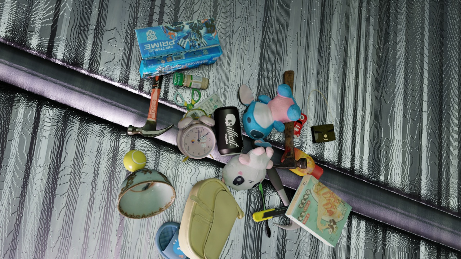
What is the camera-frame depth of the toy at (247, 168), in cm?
97.9
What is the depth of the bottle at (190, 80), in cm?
102.9
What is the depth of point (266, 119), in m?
0.97
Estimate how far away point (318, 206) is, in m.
1.00
